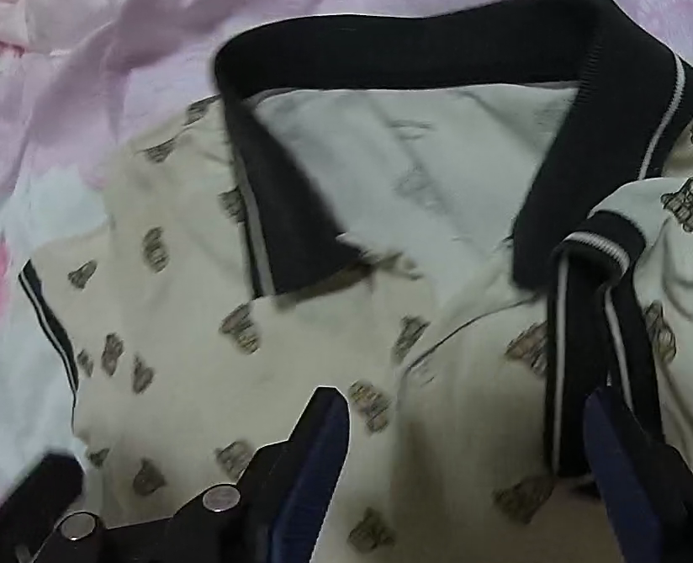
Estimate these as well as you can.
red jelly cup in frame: no
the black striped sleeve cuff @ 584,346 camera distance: 153 mm
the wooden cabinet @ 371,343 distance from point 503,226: no wooden cabinet in this image
